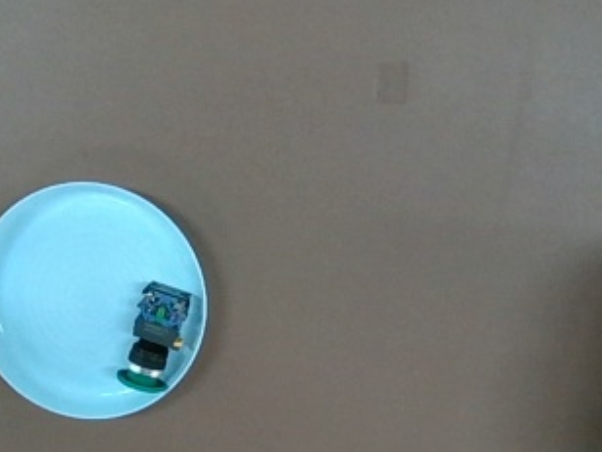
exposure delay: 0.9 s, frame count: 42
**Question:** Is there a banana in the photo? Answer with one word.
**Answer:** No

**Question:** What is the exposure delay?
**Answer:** 0.9 s

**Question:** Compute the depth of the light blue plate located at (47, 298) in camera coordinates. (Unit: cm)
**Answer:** 58.1 cm

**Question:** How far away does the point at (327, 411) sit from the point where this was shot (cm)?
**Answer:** 58.9 cm

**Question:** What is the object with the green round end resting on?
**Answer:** It is resting on the light blue plate.

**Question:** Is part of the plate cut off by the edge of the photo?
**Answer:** Yes, the left side of the plate is cut off.

